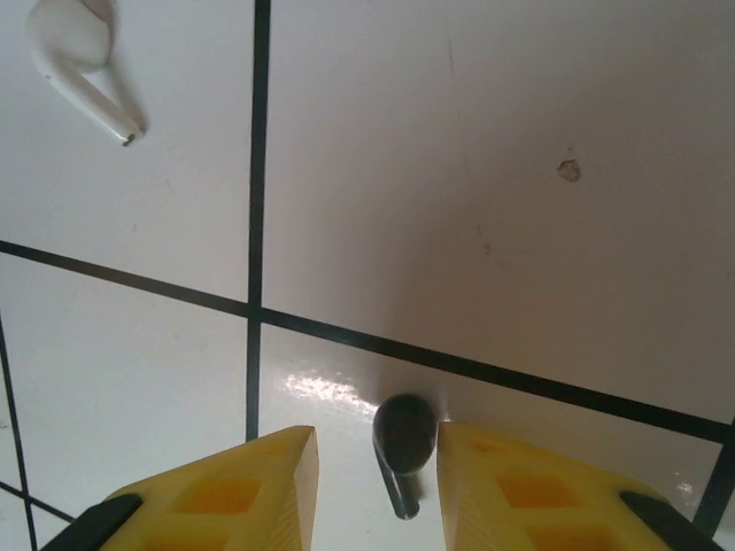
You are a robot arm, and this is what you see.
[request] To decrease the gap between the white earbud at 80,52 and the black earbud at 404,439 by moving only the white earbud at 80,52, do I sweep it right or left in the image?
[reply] Right
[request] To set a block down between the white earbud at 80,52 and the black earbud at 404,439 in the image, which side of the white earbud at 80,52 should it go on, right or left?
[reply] Right
